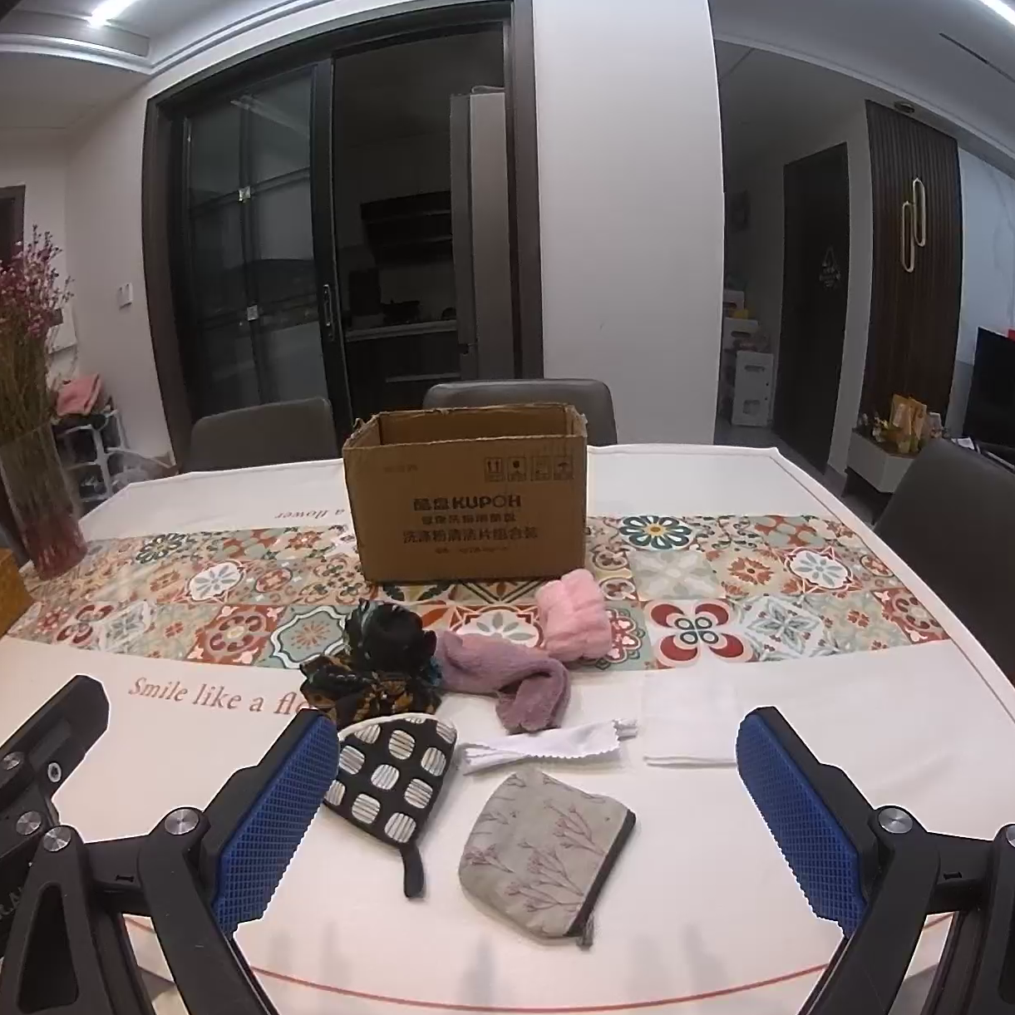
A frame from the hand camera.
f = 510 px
1. Scanning the photo from top to bottom, which of the mauve sock at [522, 675] or the grey floral pouch at [540, 849] would you reach last?
The grey floral pouch
2. Should the robot plan a narrower path for the grey floral pouch at [540, 849] than for the open cardboard box at [466, 500]?
Yes
3. Of the right or left border of the picture, which does the folded white cloth at [688, 731] sit away from?
Left
4. If a slot were just wide enough for the open cardboard box at [466, 500] to pass through, could the grey floral pouch at [540, 849] pass through it too?
Yes
